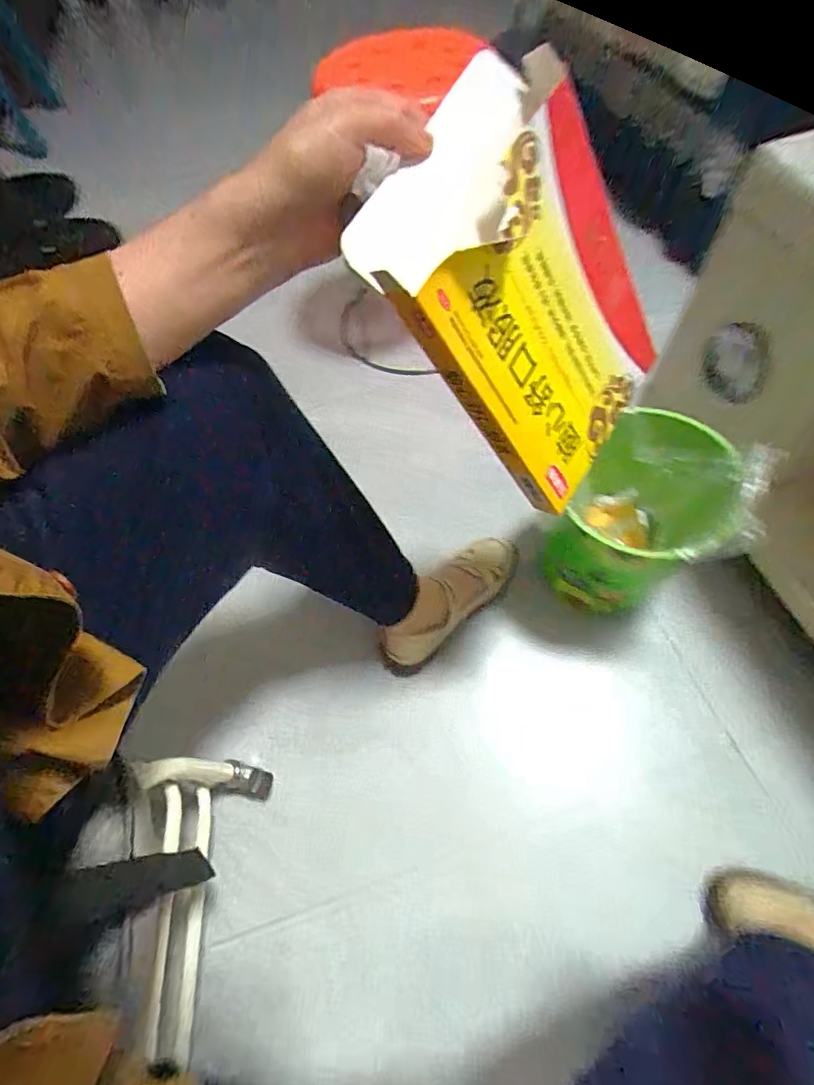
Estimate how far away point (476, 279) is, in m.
0.34
